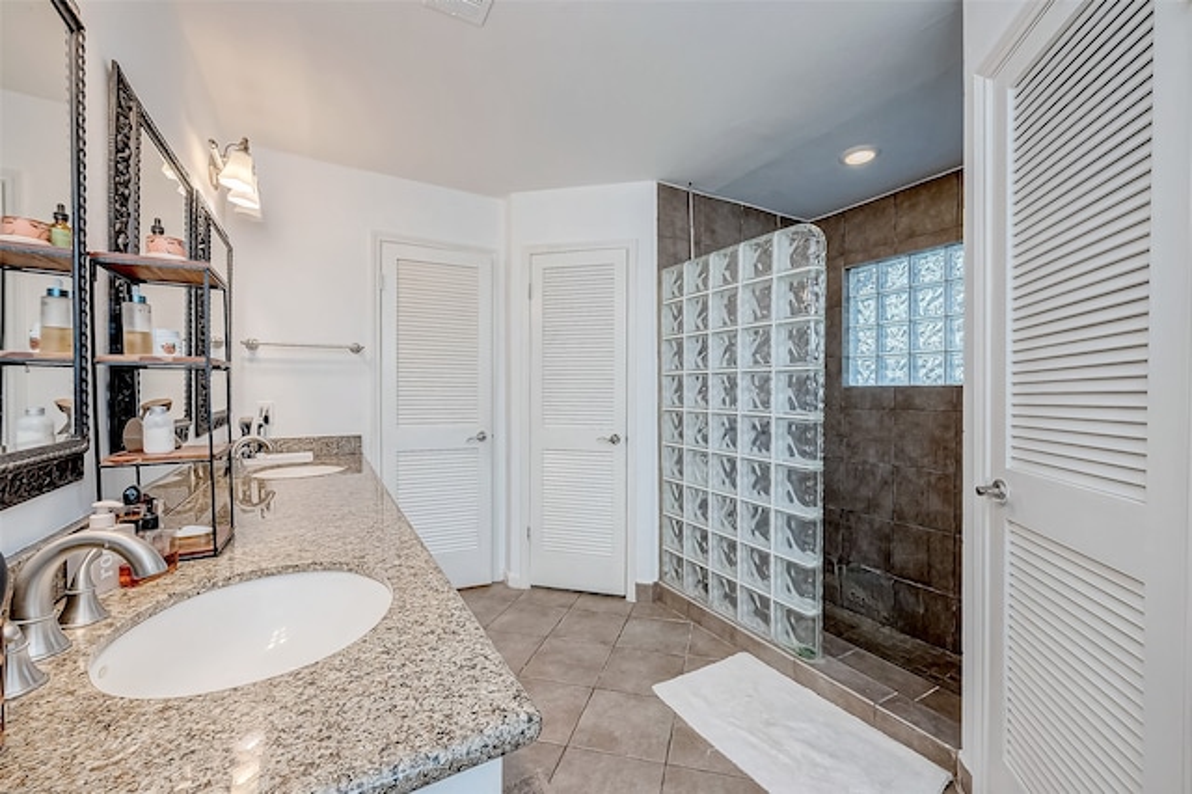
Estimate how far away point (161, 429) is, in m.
0.983
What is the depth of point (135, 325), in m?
1.023
